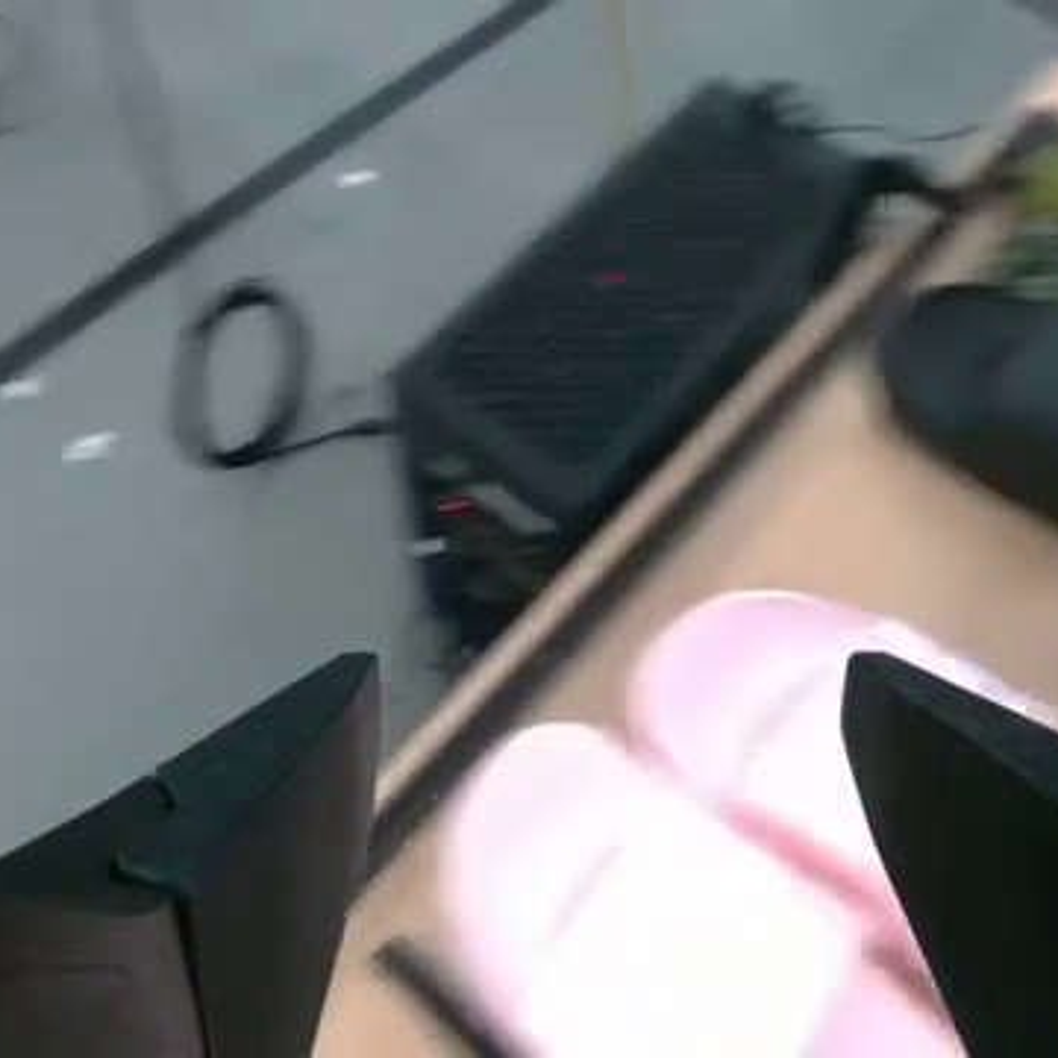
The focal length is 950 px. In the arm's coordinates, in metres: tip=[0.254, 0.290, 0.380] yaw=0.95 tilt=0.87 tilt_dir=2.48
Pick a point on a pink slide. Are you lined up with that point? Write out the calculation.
Pink slide: at (645, 938)
Where the gripper would land if lowered straight down: (546, 936)
Offset right in the picture ≈ 0.028 m
Offset up in the picture ≈ -0.002 m
Picture right, in the arm's axes = (cos(yaw), sin(yaw)) = (cos(0.95), sin(0.95)) = (0.582, 0.813)
Picture up, in the arm's axes = (-sin(yaw), cos(yaw)) = (-0.813, 0.582)
Move = offset right × picture right + offset up × picture up = 0.028 × (0.582, 0.813) + (-0.002) × (-0.813, 0.582) = (0.018, 0.022) m
Goal = tip + move = (0.254, 0.290) + (0.018, 0.022) = (0.272, 0.312) m
Distance to move = √(0.018² + 0.022²) = 0.028 m
Lined up (within 0.02 m)? 0.028 ≥ 0.02, so no
